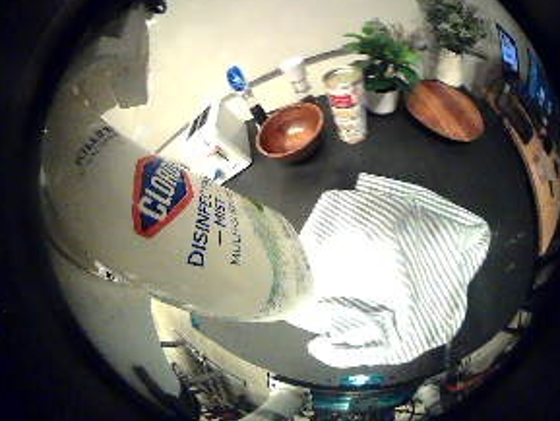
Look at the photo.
Looking at this photo, is the can at (345, 103) or the striped cloth at (390, 268) farther from where the picture was taken?
=> can
Quick sanity check: the wooden bowl at (289, 132) more than 80 centimetres out from the camera?
=> Nope
How far into the scene is point (396, 216), counting from the camera (centimetres)? Just the number.
=> 19.7
From where the camera sits, does point (316, 196) lie nearer than point (225, 160)?
=> Yep
how much behind point (388, 146) is point (202, 119)
I need it in centimetres. Just the number.
=> 15.6
am i right that point (413, 227) is further from camera than point (384, 156)
=> Nope
Report the point-to-point distance between the can at (345, 103) and the wooden bowl at (289, 132). I need it in centimetres. Just the number.
=> 21.5
